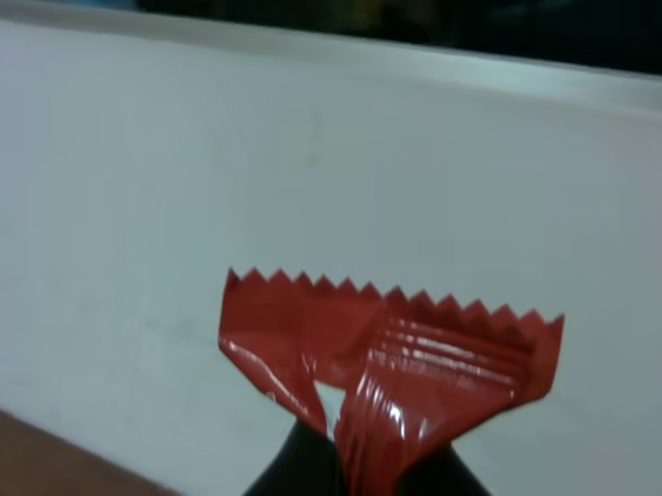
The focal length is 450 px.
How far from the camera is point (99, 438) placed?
415 millimetres

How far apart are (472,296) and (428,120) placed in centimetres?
10.5

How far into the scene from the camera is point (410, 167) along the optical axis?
0.26 meters

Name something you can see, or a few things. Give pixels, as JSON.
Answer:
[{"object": "red sachet", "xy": [389, 365]}]

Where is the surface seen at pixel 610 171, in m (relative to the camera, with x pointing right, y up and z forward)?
(0.143, 0.039, 0.218)

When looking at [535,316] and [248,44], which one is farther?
[248,44]

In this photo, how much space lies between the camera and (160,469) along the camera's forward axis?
0.40m

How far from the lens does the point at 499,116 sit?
0.23 meters

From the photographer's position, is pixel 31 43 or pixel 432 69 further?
pixel 31 43

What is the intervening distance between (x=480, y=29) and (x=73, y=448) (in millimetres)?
487

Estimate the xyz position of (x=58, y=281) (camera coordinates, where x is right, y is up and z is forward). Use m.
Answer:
(-0.228, -0.029, 0.391)

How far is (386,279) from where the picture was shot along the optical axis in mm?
277

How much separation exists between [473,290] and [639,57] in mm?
176

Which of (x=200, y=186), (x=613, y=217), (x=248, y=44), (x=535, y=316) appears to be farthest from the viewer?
(x=200, y=186)

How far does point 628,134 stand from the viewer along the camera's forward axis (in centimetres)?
21.2

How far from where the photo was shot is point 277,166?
11.39 inches

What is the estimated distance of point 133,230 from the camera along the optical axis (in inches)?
13.72

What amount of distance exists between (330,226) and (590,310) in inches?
6.27
